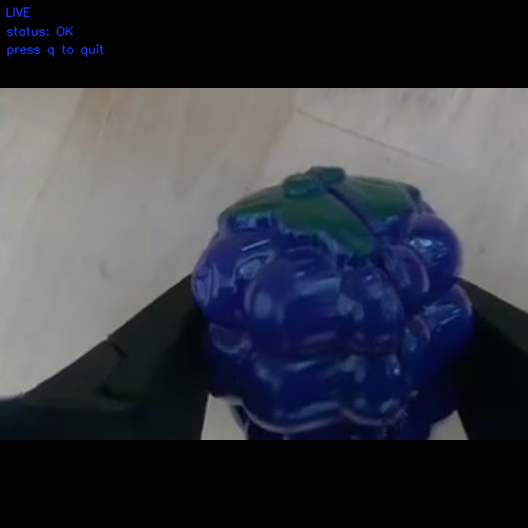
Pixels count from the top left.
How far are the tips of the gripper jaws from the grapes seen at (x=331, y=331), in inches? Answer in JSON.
{"result_in": 1.3}

